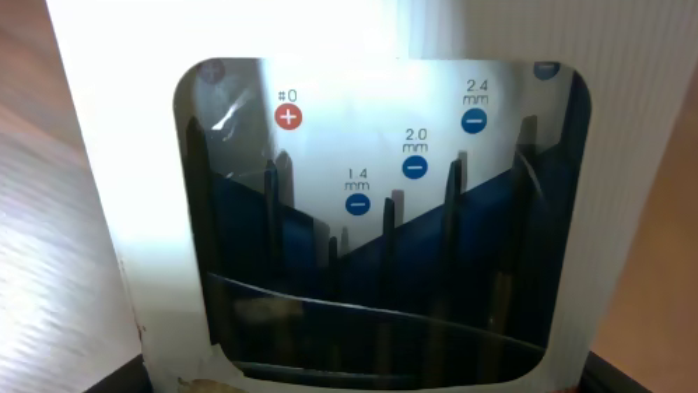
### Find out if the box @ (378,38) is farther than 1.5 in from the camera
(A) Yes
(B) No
(A) Yes

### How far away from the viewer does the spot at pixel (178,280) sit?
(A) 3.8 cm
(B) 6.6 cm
(B) 6.6 cm

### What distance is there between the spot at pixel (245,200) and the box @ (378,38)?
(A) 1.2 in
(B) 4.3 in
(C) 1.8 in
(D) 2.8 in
(A) 1.2 in

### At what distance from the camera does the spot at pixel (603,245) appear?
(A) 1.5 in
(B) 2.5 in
(B) 2.5 in

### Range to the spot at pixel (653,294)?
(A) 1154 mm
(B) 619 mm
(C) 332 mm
(C) 332 mm

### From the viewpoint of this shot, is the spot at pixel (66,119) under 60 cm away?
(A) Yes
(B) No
(A) Yes

